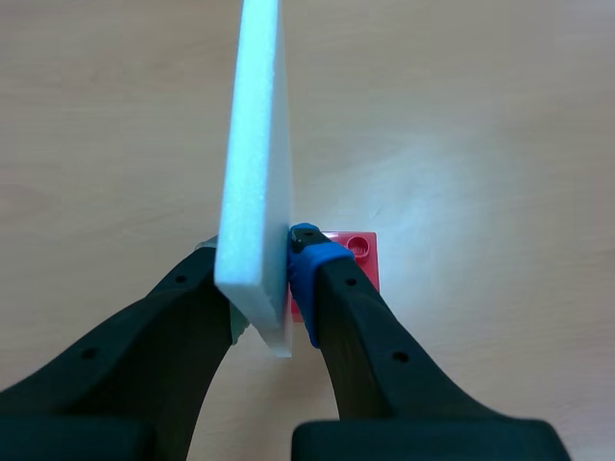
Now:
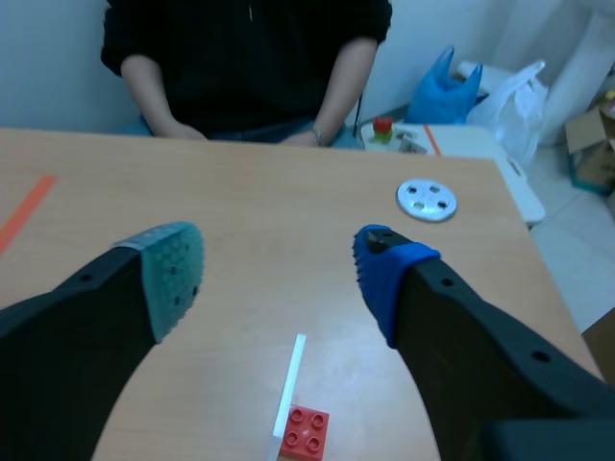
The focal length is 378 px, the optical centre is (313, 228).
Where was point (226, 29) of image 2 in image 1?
out of view
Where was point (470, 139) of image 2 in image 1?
out of view
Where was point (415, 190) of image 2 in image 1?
out of view
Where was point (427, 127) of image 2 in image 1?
out of view
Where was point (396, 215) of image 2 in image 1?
out of view
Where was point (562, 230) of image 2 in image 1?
out of view
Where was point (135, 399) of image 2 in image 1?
[84, 304]
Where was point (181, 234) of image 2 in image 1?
moved
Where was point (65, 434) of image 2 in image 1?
on the gripper
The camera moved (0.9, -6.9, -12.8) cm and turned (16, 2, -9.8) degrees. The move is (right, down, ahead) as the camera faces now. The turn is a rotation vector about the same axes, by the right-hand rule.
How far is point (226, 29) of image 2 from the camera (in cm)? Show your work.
Same point in image 1: out of view, so can't triangulate
Depth by eye ≈ 64.2 cm
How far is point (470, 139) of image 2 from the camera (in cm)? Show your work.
Same point in image 1: out of view, so can't triangulate
Depth by eye ≈ 125.3 cm
